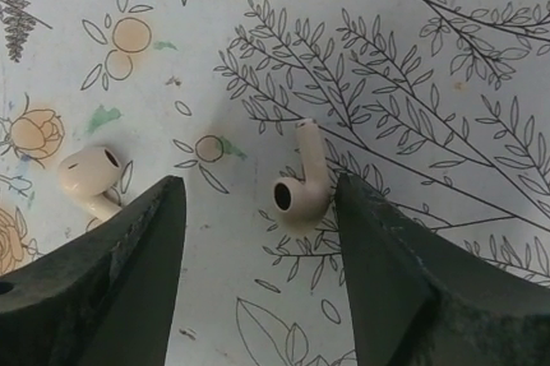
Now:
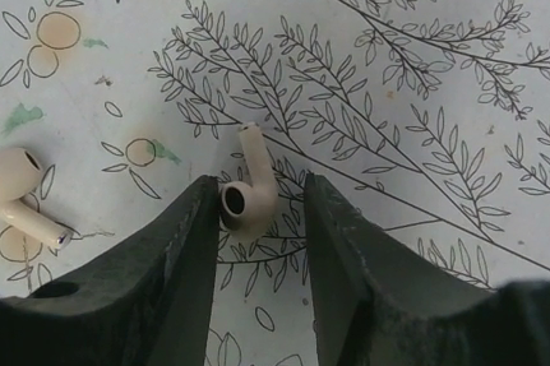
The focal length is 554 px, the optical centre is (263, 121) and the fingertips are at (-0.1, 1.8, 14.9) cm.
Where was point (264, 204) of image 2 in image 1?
[312, 201]
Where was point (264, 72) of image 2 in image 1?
[327, 66]
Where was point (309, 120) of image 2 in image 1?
[373, 114]
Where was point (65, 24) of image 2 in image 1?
[137, 29]
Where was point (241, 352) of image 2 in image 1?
[308, 342]
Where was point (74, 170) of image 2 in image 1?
[149, 166]
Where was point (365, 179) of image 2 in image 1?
[432, 173]
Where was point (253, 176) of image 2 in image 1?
[306, 172]
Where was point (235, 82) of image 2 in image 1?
[298, 78]
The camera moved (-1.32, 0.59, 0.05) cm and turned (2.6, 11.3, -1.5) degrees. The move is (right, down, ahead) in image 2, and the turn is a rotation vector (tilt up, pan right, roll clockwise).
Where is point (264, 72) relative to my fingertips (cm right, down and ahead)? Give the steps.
Match in image 1: (327, 66)
Lens distortion: small
Without the rotation = (327, 66) rotated by (-2.6, -11.3, 1.5) degrees = (218, 92)
Shift in x = 218 - 264 = -46 px
Pixels from centre = 218 - 263 = -45 px
Depth = (focal length × move right - pixels from centre × move ahead) / shift = (554 × (-1.32) - (-45) × 0.05) / (-46) = (-731.28 - (-2.25)) / (-46) = -729.03 / (-46) = 15.8 cm
Right of the camera = (x - centre x) × depth / focal length = (264 - 263) × 15.8 / 554 = 0.0 cm
Down from the camera = (y - centre y) × depth / focal length = (72 - 121) × 15.8 / 554 = -1.4 cm
From the fingertips = (right, down, depth) - fingertips = (0.0, -1.4, 15.8) - (-0.1, 1.8, 14.9) = (0.1, -3.2, 0.9) cm
Is that point where the fingertips would close? no
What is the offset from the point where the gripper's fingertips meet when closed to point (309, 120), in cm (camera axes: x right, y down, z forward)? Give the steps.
Match in image 1: (373, 114)
Lens distortion: small
Without the rotation = (373, 114) rotated by (-2.6, -11.3, 1.5) degrees = (262, 141)
Shift in x = 262 - 309 = -47 px
Pixels from centre = 262 - 263 = -1 px
Depth = (focal length × move right - pixels from centre × move ahead) / shift = (554 × (-1.32) - (-1) × 0.05) / (-47) = (-731.28 - (-0.05)) / (-47) = -731.23 / (-47) = 15.6 cm
Right of the camera = (x - centre x) × depth / focal length = (309 - 263) × 15.6 / 554 = 1.3 cm
Down from the camera = (y - centre y) × depth / focal length = (120 - 121) × 15.6 / 554 = 0.0 cm
From the fingertips = (right, down, depth) - fingertips = (1.3, 0.0, 15.6) - (-0.1, 1.8, 14.9) = (1.4, -1.8, 0.7) cm
Is that point where the fingertips would close? no
